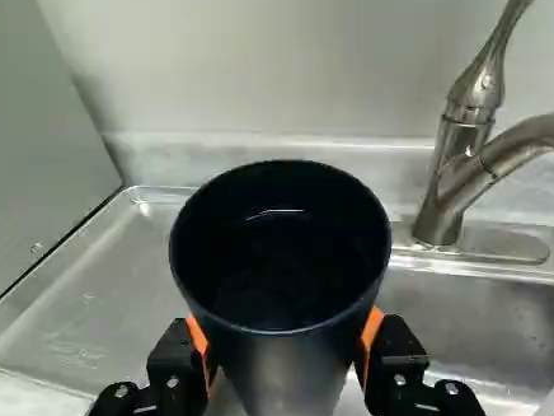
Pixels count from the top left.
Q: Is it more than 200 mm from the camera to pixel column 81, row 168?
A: yes
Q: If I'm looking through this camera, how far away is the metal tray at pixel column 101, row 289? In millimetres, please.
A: 367 mm
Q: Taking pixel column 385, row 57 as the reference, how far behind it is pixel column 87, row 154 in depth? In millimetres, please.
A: 65 mm
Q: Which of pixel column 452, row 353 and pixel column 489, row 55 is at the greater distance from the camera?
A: pixel column 452, row 353
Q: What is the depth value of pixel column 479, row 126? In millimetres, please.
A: 285 mm
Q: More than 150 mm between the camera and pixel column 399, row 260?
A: yes
